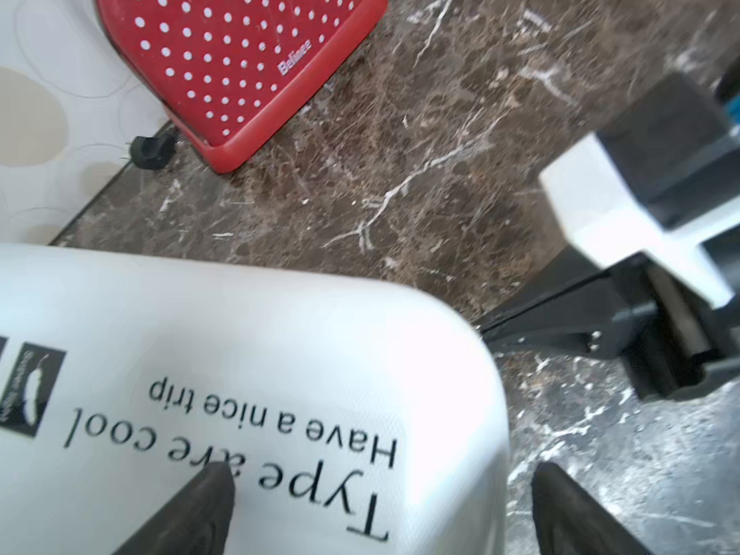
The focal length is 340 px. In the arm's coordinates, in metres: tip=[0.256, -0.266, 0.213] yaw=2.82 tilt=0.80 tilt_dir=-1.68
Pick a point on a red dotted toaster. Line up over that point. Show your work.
Red dotted toaster: pixel (235, 50)
Where the gripper would land: (383, 480)
Error right in the image ≈ -0.163 m
Error up in the image ≈ 0.317 m
Image right, in the arm's axes = (cos(yaw), sin(yaw)) = (cos(2.82), sin(2.82)) = (-0.949, 0.316)
Image up, in the arm's axes = (-sin(yaw), cos(yaw)) = (-0.316, -0.949)
Move = error right × image right + error up × image up = -0.163 × (-0.949, 0.316) + 0.317 × (-0.316, -0.949) = (0.055, -0.352) m
Goal = tip + move = (0.256, -0.266) + (0.055, -0.352) = (0.311, -0.618) m
Length of the move = √(0.055² + (-0.352)²) = 0.356 m
Lined up before the move (within 0.02 m)? 0.356 ≥ 0.02, so no
